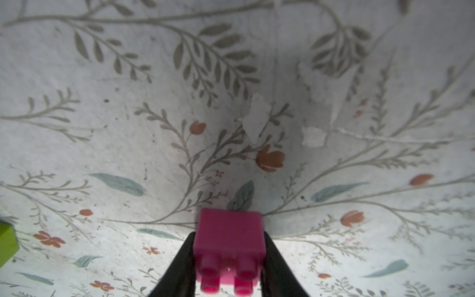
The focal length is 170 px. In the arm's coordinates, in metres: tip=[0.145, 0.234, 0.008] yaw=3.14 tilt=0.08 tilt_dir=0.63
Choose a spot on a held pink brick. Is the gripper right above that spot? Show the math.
Held pink brick: at (229, 233)
Going straight down, the gripper lands at: (231, 240)
Offset right in the image ≈ 0.000 m
Offset up in the image ≈ 0.020 m
Image right, in the arm's axes = (cos(yaw), sin(yaw)) = (cos(3.14), sin(3.14)) = (-1.000, 0.002)
Image up, in the arm's axes = (-sin(yaw), cos(yaw)) = (-0.002, -1.000)
Move = offset right × image right + offset up × image up = 0.000 × (-1.000, 0.002) + 0.020 × (-0.002, -1.000) = (0.000, -0.020) m
Target = tip + move = (0.145, 0.234) + (0.000, -0.020) = (0.145, 0.214) m
Distance to move = √(0.000² + (-0.020)²) = 0.02000 m
Lined up (within 0.02 m)? 0.02000 ≥ 0.02, so no
